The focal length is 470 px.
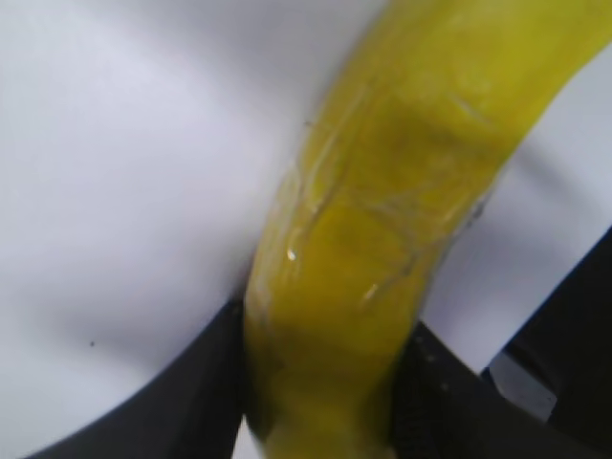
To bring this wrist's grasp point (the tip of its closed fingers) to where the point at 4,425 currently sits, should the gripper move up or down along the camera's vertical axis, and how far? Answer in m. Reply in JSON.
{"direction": "down", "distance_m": 0.022}

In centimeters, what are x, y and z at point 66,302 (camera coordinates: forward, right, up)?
(11.3, -5.8, -2.1)

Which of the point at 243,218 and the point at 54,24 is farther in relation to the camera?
the point at 243,218

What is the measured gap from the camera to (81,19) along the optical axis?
0.293 feet

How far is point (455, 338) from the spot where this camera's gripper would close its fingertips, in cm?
4.3

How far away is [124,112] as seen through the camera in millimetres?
97

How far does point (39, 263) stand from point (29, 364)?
0.03 metres

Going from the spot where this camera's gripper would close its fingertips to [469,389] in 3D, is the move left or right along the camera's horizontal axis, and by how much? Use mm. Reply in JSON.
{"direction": "right", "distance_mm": 25}

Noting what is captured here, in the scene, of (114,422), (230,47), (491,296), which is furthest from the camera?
(491,296)

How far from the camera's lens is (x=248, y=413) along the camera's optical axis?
0.10m

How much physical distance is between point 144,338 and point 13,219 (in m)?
0.04

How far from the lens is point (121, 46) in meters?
0.09

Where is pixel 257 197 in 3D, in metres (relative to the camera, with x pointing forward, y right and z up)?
(0.109, -0.012, 0.004)

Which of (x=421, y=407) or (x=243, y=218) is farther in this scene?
(x=243, y=218)

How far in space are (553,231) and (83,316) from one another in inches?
4.81

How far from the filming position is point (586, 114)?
0.373 feet

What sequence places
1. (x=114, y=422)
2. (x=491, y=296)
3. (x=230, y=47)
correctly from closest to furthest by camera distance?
1. (x=114, y=422)
2. (x=230, y=47)
3. (x=491, y=296)

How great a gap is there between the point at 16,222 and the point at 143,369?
0.158 feet

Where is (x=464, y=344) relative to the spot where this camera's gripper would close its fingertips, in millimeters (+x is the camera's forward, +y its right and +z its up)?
(17, 43, -5)

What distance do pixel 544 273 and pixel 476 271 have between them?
20mm

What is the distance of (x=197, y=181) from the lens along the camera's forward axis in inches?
4.13

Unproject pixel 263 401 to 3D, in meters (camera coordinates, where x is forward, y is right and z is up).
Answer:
(0.098, -0.009, -0.039)

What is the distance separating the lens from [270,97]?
3.94 inches

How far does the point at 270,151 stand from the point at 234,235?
2.2cm

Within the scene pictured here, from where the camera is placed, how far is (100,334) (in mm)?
117

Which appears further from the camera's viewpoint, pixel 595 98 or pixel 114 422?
pixel 595 98

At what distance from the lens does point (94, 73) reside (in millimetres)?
93
